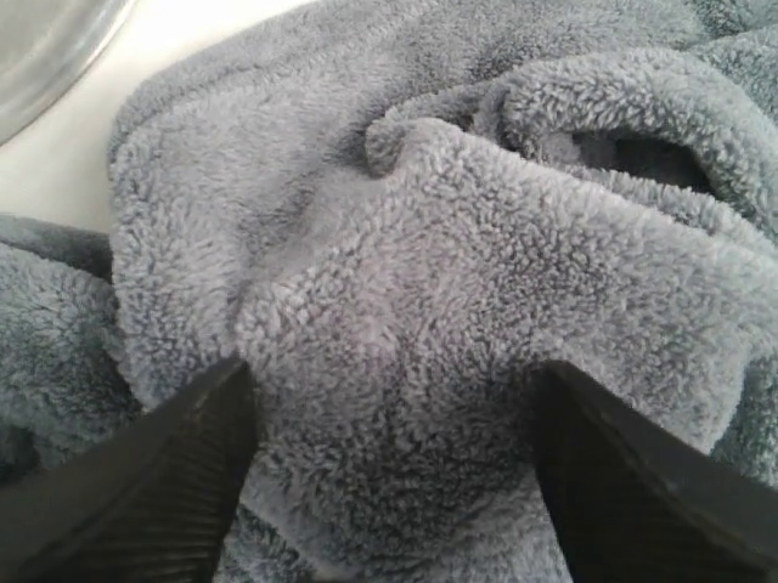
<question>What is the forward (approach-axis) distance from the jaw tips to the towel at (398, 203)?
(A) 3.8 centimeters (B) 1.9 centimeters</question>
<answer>B</answer>
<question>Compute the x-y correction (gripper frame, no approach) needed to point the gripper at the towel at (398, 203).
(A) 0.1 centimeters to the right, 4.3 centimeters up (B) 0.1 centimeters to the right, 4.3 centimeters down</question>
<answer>A</answer>
